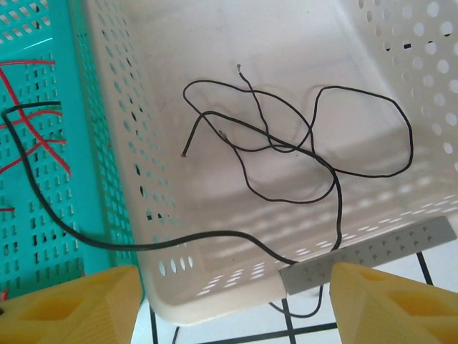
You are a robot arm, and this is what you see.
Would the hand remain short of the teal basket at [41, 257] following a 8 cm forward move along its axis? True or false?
true
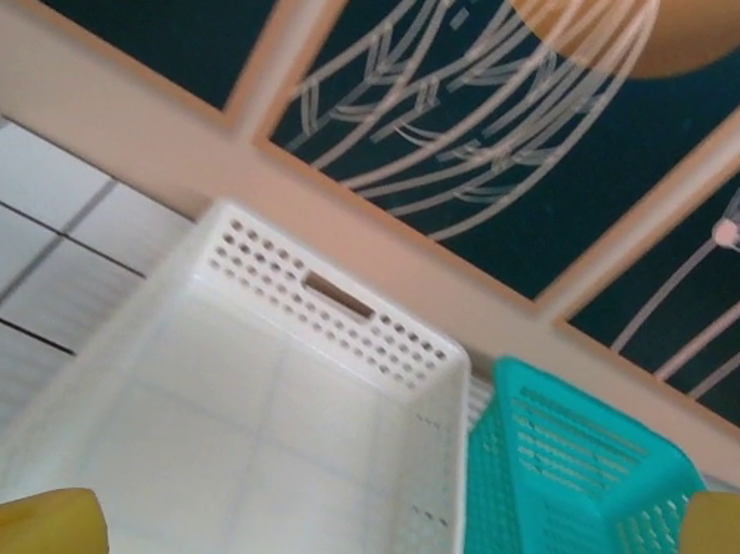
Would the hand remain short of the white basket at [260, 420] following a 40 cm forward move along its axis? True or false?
false
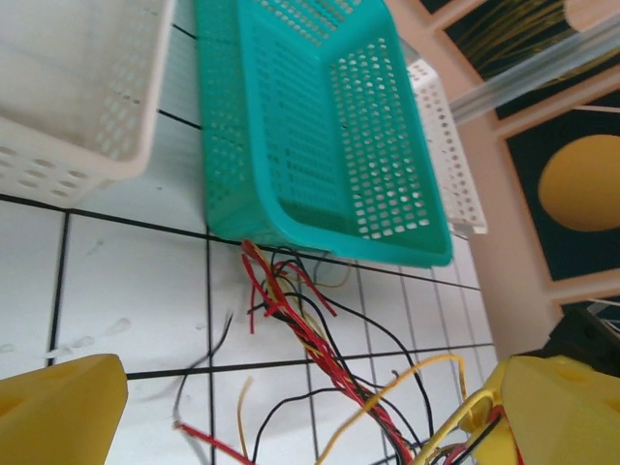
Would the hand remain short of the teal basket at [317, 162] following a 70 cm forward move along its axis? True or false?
false
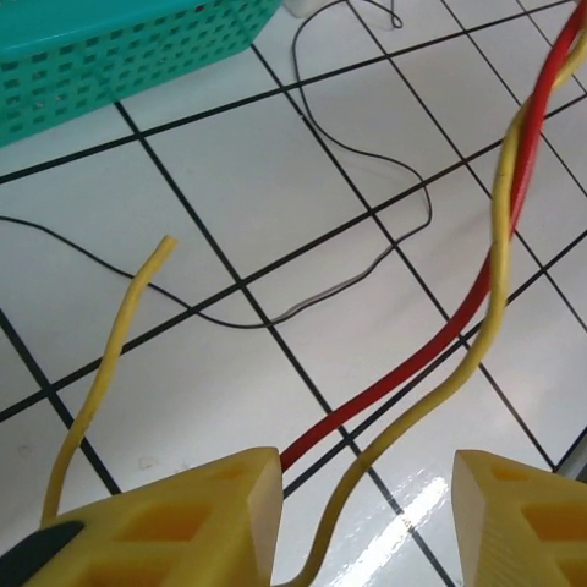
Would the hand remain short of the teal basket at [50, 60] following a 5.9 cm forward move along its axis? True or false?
true
